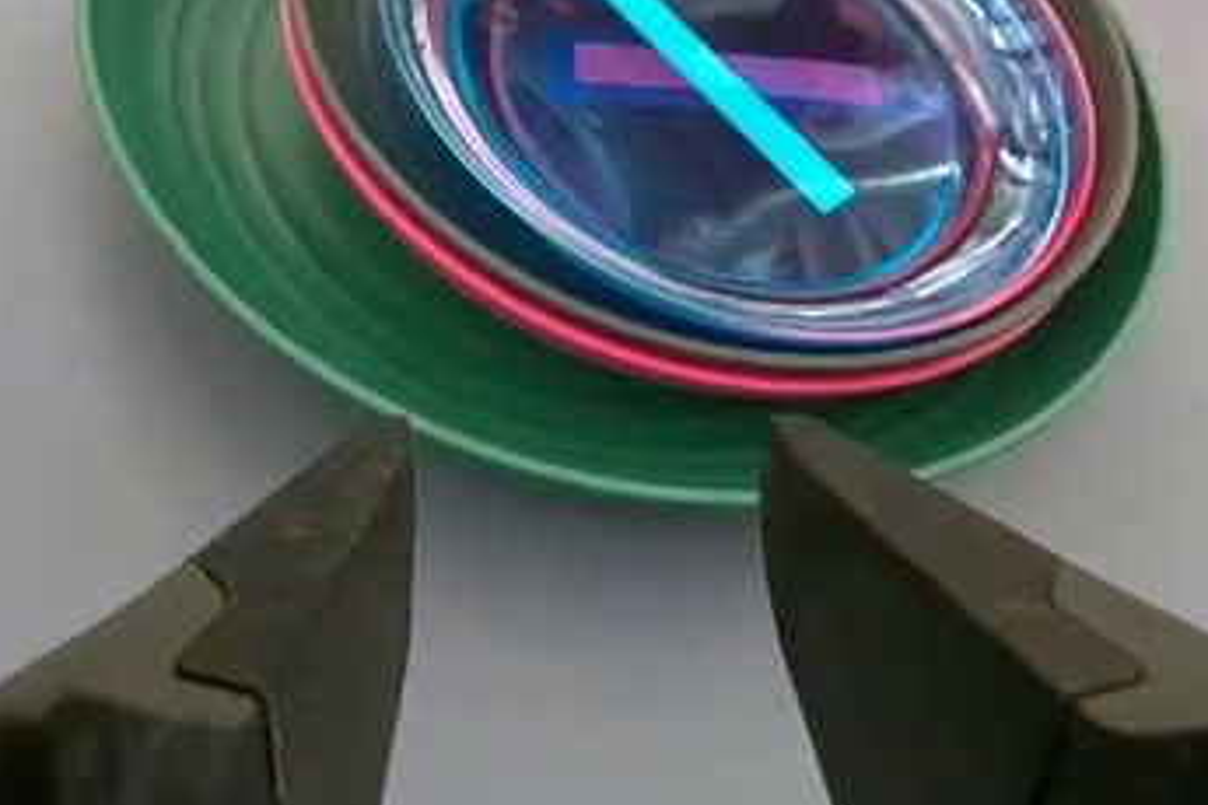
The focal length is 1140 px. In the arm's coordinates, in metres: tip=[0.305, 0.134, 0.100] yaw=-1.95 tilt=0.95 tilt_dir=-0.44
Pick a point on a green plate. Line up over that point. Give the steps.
Green plate: pixel (285, 246)
Where the gripper would land: (485, 757)
Offset right in the picture ≈ -0.046 m
Offset up in the picture ≈ 0.093 m
Picture right, in the arm's axes = (cos(yaw), sin(yaw)) = (cos(-1.95), sin(-1.95)) = (-0.370, -0.929)
Picture up, in the arm's axes = (-sin(yaw), cos(yaw)) = (0.929, -0.370)
Move = offset right × picture right + offset up × picture up = -0.046 × (-0.370, -0.929) + 0.093 × (0.929, -0.370) = (0.103, 0.008) m
New position = tip + move = (0.305, 0.134) + (0.103, 0.008) = (0.408, 0.142) m
Length of the move = √(0.103² + 0.008²) = 0.103 m
Lined up before the move (within 0.02 m)? 0.103 ≥ 0.02, so no
